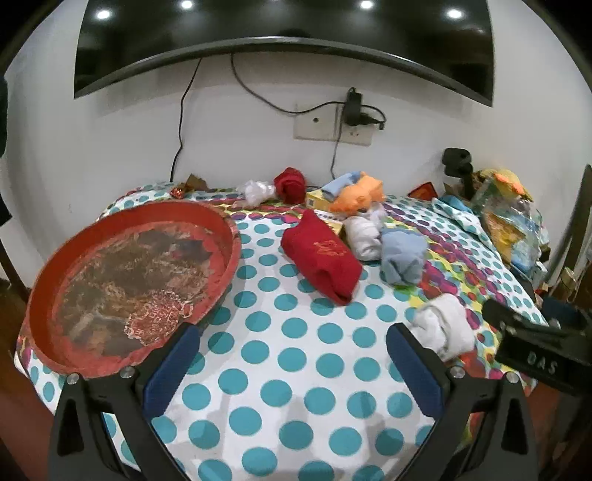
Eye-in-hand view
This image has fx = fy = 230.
Comparing pixel (320, 100) and pixel (245, 262), the smaller distance from the camera belongs to pixel (245, 262).
Pixel (375, 117) sits 41.0 centimetres from the camera.
Comparing pixel (157, 423) and pixel (170, 309), the more distant object is pixel (170, 309).
Pixel (293, 364) appears at a camera distance of 17.9 centimetres.
Looking through the camera, pixel (207, 332) is about 19.9 centimetres away.
